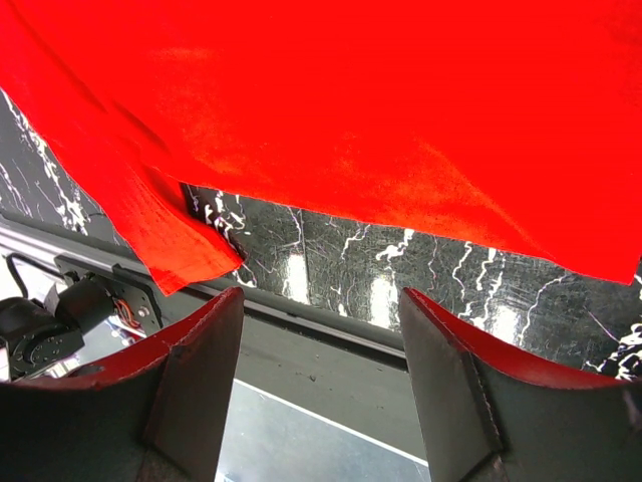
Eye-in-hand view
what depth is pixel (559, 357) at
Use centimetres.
Approximately 26.5 centimetres.

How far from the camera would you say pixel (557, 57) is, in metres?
The depth is 0.181 metres.

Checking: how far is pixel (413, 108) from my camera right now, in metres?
That's 0.223 metres.

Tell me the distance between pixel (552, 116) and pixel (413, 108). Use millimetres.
I'd say 70 millimetres.

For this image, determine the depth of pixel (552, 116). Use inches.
Roughly 7.6 inches.

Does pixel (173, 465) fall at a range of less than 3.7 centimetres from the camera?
No.

